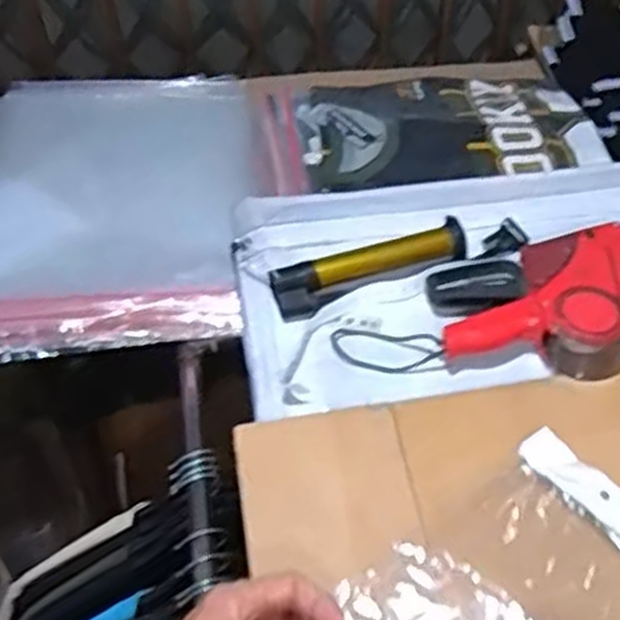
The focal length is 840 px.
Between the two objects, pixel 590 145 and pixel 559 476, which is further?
pixel 590 145

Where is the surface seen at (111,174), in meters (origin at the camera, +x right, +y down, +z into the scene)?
(-0.235, -0.161, 1.008)

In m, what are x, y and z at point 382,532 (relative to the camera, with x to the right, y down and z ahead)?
(0.053, 0.159, 0.622)

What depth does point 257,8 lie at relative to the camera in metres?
1.923

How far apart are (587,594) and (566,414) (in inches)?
6.26

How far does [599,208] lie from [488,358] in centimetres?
22.3

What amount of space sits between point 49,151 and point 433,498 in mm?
656

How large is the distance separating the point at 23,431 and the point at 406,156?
72.9 cm

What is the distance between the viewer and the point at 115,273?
2.936 ft

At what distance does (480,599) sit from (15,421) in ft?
3.035

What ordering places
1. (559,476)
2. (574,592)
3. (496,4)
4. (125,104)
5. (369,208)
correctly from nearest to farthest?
(574,592) → (559,476) → (369,208) → (125,104) → (496,4)

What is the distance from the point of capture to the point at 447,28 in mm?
2035

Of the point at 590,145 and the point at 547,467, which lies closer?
the point at 547,467

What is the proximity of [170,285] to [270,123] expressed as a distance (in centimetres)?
25.2

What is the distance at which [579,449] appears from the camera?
66.3 centimetres

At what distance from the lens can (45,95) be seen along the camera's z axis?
1102 mm

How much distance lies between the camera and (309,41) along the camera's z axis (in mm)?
2029

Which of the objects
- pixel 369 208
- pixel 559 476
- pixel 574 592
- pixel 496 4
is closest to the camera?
pixel 574 592

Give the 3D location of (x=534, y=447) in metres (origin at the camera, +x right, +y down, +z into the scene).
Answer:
(0.173, 0.106, 0.653)

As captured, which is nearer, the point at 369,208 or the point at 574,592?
the point at 574,592

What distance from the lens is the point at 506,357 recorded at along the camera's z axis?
736mm

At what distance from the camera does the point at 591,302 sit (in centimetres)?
70.7

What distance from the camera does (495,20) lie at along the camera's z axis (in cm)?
202.2
